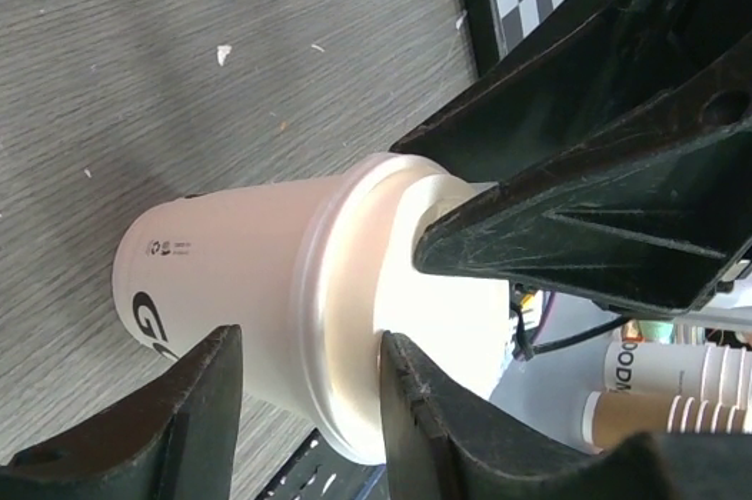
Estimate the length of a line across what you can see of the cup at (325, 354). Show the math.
Physical span ≈ 7.9 cm
Edges: (286, 183), (349, 458)
Apparent span = √((349 − 286)² + (458 − 183)²) = 282 px
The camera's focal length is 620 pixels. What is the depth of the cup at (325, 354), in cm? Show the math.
Distance = focal length × physical span / apparent span = 620 × 7.9 / 282 = 17.4 cm
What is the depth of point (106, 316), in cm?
22.6
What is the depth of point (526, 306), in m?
0.549
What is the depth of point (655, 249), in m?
0.174
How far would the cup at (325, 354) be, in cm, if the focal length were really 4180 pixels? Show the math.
Distance = focal length × physical span / apparent span = 4180 × 7.9 / 282 = 117.1 cm
